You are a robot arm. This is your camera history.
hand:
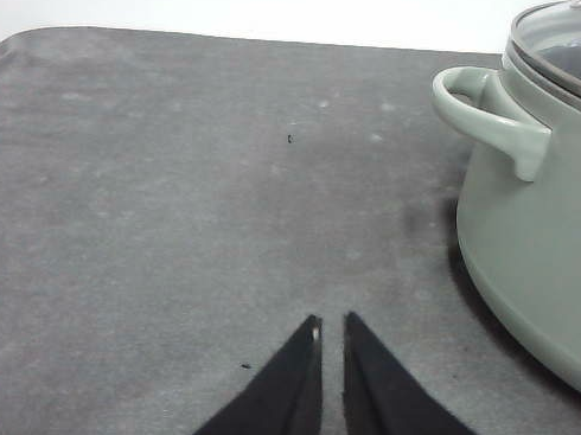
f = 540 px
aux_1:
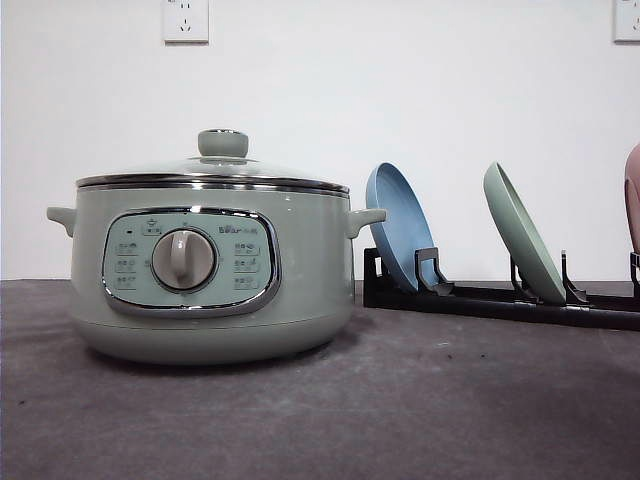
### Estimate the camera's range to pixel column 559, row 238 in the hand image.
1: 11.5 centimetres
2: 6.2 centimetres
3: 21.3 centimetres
3: 21.3 centimetres

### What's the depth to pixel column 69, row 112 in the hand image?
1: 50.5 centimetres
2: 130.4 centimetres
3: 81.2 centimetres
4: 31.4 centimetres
1: 50.5 centimetres

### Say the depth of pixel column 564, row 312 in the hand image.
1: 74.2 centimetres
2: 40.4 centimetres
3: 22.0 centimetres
3: 22.0 centimetres

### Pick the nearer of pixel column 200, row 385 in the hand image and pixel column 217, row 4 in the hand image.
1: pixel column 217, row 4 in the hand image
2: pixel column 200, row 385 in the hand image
2: pixel column 200, row 385 in the hand image

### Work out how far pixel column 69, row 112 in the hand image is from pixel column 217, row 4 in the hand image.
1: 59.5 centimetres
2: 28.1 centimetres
2: 28.1 centimetres

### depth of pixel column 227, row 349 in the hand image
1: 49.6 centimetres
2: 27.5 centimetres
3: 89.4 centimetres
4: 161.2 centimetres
2: 27.5 centimetres

